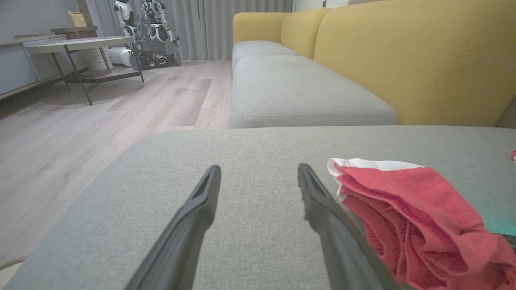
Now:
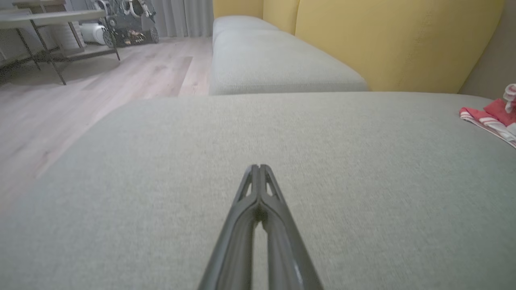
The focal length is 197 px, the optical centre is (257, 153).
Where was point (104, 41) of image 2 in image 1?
[130, 63]
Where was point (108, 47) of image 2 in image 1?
[133, 69]
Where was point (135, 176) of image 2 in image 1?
[155, 234]
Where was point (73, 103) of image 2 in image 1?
[97, 123]
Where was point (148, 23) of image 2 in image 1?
[172, 47]
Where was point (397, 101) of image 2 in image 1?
[438, 141]
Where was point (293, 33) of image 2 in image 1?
[312, 57]
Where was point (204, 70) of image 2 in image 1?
[223, 92]
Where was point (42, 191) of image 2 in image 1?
[56, 244]
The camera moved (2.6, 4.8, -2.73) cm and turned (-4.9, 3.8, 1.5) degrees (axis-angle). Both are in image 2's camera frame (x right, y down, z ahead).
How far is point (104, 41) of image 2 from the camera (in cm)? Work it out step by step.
Match in image 1: (130, 63)
Lens distortion: too large to triangulate
Depth ~ 250.6 cm
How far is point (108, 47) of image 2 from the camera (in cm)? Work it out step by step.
Match in image 1: (133, 69)
Lens distortion: too large to triangulate
Depth ~ 248.2 cm
